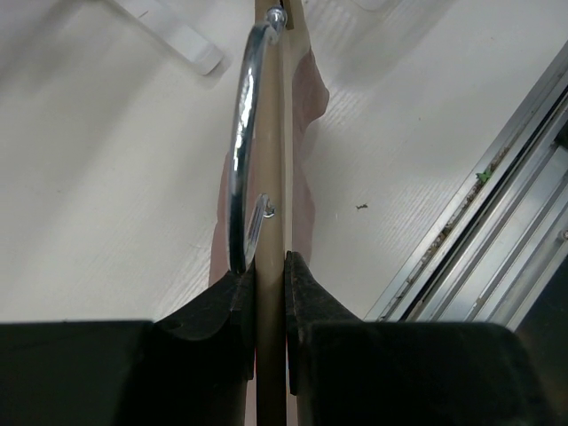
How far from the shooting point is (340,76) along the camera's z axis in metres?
0.38

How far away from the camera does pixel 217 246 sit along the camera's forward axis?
36.4 cm

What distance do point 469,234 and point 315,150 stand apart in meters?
0.19

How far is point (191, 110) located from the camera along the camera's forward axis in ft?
1.24

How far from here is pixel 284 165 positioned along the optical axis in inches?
4.91

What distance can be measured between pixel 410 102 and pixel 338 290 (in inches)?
8.61

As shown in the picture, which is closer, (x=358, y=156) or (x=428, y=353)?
(x=428, y=353)

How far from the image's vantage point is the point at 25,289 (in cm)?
36.0

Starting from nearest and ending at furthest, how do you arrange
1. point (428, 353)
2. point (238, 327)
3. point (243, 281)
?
1. point (428, 353)
2. point (238, 327)
3. point (243, 281)

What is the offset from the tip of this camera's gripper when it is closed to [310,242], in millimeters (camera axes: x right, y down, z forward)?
(30, 9, 211)

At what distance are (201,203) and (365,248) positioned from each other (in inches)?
7.04

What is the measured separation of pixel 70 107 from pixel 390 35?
36.2 cm

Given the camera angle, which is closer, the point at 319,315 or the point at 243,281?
the point at 319,315

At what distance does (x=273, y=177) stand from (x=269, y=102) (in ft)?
0.09

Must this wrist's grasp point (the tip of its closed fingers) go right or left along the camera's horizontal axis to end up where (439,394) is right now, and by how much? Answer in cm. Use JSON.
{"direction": "right", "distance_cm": 1.9}

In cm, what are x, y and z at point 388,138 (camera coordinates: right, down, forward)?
(11.0, -8.6, 37.5)

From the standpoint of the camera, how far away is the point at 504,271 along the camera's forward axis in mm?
363

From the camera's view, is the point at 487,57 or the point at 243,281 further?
the point at 487,57

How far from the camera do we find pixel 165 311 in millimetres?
359

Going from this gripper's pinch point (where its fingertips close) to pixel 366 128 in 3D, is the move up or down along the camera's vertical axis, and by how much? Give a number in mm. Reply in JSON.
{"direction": "up", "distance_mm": 114}

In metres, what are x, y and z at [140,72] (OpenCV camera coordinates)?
(-0.161, -0.161, 0.380)

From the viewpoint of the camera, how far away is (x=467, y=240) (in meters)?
0.37

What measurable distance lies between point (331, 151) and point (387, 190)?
0.07 metres

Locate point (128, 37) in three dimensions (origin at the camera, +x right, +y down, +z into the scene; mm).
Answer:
(-176, -201, 383)

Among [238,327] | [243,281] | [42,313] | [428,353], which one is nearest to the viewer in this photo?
[428,353]

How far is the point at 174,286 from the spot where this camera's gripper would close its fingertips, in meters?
0.24

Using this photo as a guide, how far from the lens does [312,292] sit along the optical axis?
0.316 ft
